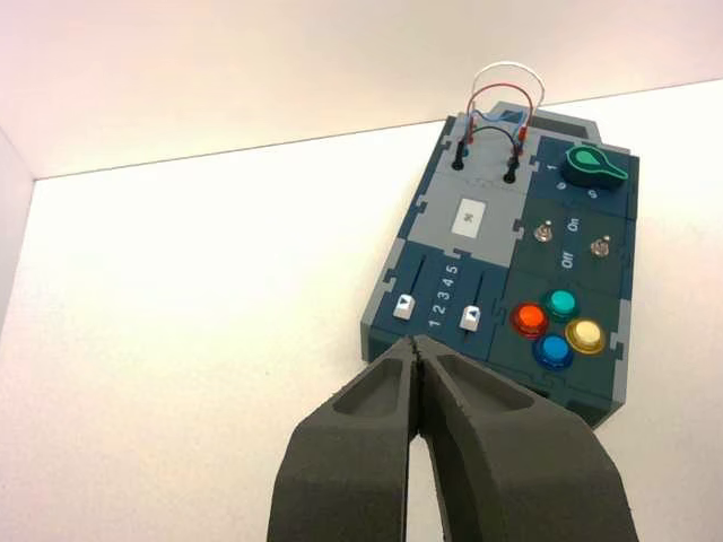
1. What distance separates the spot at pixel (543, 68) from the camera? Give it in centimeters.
67 centimeters.
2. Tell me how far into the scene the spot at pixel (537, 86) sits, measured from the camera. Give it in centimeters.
69 centimeters.
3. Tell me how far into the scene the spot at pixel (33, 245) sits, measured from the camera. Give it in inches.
23 inches.
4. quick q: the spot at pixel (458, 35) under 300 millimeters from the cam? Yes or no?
No.
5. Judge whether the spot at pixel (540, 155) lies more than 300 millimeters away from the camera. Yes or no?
Yes.
